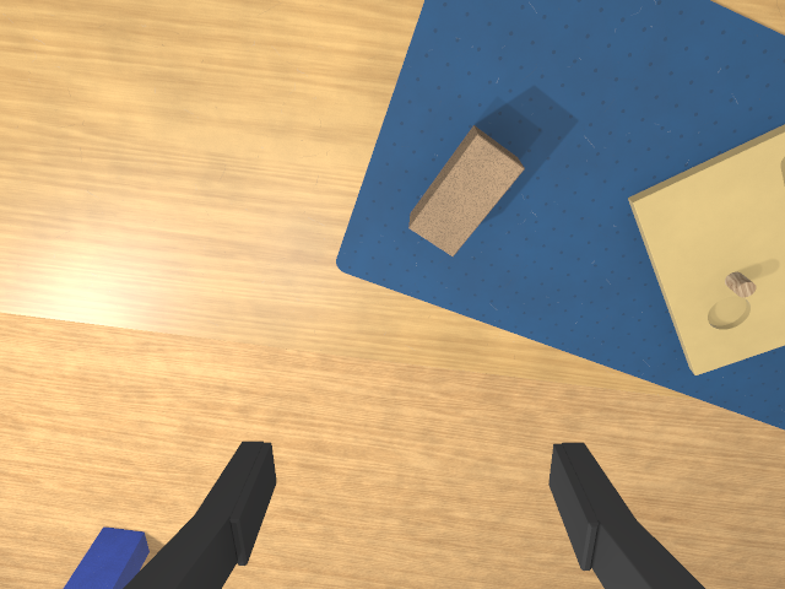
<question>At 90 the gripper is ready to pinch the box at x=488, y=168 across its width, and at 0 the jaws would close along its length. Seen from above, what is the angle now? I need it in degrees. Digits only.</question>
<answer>55</answer>
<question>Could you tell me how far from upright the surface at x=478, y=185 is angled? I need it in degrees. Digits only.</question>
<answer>90</answer>
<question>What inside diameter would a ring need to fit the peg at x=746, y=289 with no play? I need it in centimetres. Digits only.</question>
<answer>1.5</answer>
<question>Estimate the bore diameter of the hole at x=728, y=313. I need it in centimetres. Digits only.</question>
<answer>3.5</answer>
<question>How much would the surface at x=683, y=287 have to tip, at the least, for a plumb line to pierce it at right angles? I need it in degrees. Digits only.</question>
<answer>0</answer>
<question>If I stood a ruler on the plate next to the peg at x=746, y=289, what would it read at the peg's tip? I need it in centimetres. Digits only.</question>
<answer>1.8</answer>
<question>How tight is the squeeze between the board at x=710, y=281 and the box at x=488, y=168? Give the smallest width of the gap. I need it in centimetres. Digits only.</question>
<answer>10.0</answer>
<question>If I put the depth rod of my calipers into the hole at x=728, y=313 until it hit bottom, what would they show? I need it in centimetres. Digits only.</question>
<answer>0.6</answer>
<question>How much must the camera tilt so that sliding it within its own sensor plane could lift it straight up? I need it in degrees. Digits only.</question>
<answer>60</answer>
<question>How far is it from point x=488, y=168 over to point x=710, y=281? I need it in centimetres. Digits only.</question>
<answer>22.9</answer>
